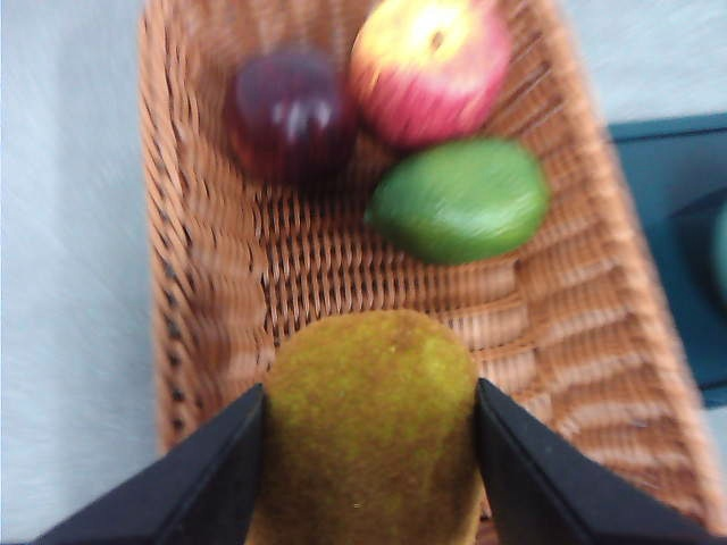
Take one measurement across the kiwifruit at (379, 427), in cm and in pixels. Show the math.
Physical size ≈ 4.4 cm
Edges: (266, 427), (473, 427)
Size in pixels = 473 − 266 = 207 px
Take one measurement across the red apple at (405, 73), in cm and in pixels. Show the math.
Physical size ≈ 6.8 cm
Edges: (350, 73), (506, 73)
Size in pixels = 506 − 350 = 156 px
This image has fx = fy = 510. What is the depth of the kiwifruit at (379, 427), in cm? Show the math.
Distance from the camera = focal length × physical size ÷ size in pixels = 510 × 4.4 ÷ 207 = 10.8 cm
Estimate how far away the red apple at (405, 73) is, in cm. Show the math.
Distance from the camera = focal length × physical size ÷ size in pixels = 510 × 6.8 ÷ 156 = 22.2 cm
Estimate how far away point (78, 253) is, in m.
0.252
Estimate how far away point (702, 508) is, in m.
0.187
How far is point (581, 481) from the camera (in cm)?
7.9
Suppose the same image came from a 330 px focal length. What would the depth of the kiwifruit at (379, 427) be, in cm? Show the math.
Distance from the camera = focal length × physical size ÷ size in pixels = 330 × 4.4 ÷ 207 = 7.0 cm
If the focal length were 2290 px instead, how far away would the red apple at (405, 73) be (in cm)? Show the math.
Distance from the camera = focal length × physical size ÷ size in pixels = 2290 × 6.8 ÷ 156 = 99.8 cm
